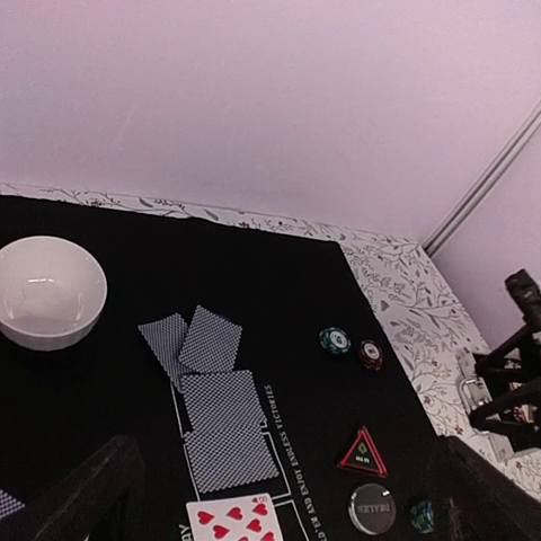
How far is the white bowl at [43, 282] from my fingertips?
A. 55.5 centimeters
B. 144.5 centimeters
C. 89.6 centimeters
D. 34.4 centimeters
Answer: D
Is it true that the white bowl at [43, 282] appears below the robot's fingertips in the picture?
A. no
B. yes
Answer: A
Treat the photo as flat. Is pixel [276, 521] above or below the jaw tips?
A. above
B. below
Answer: B
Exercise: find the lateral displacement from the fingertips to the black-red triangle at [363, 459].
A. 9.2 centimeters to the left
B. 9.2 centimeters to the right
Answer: B
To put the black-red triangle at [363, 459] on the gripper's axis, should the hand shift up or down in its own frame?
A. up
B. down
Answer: B
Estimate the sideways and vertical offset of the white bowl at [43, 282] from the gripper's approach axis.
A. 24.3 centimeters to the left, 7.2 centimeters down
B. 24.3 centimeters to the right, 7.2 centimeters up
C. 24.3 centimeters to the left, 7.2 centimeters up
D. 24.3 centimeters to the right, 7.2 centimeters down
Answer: A
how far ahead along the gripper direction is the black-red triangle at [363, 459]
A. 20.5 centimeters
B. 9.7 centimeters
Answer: A
